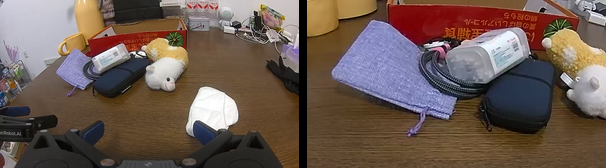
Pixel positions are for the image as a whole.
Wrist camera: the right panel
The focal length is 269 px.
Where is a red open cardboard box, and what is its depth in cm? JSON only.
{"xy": [486, 23], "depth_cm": 40.4}
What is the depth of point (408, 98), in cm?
27.8
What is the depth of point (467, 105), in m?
0.299
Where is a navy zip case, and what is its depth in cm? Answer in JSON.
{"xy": [522, 95], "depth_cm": 27.3}
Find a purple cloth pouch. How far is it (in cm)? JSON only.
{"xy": [392, 69], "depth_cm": 28.4}
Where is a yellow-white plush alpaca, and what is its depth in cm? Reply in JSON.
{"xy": [583, 69], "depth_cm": 30.2}
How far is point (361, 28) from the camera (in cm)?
49.0
